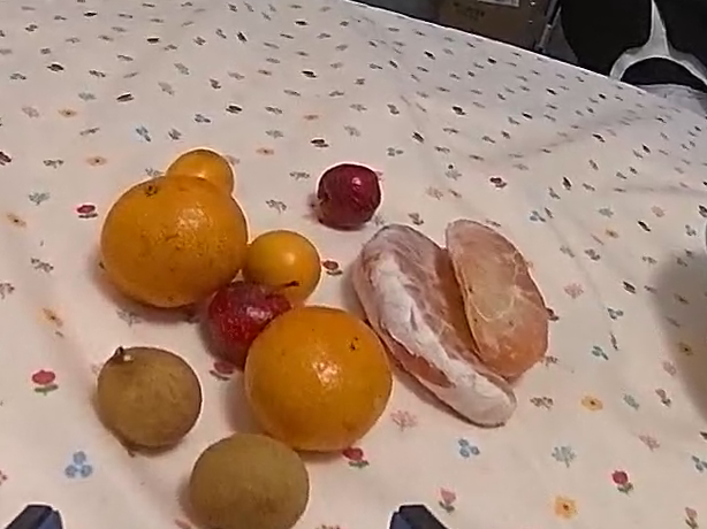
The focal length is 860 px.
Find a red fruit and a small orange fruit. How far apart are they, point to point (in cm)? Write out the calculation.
Red fruit: pixel (241, 306), depth ~ 24.9 cm
Small orange fruit: pixel (280, 260), depth ~ 26.8 cm
Gap across the image ~ 1.9 cm
Depth gap = 26.8 - 24.9 = 1.9 cm
Distance = sqrt(gap across the image**2 + depth gap**2) = sqrt(1.9**2 + 1.9**2) = 2.7 cm
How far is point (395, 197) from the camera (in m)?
0.356
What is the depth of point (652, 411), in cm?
28.3
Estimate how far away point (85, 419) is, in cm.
22.2
